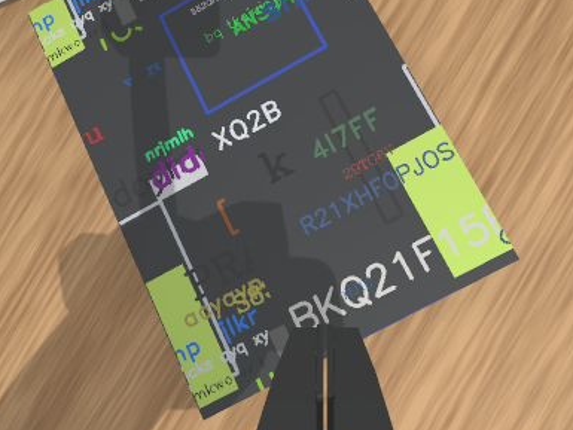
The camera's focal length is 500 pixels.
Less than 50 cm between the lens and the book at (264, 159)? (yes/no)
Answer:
Yes
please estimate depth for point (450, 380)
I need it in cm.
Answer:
Around 19.3 cm.
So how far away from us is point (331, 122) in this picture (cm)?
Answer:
It's 21.2 cm away.
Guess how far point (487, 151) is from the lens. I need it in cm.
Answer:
Maybe 20.4 cm.
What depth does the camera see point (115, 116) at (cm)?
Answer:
Roughly 23.6 cm from the viewpoint.
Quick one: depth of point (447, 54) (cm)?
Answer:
Approximately 21.4 cm.
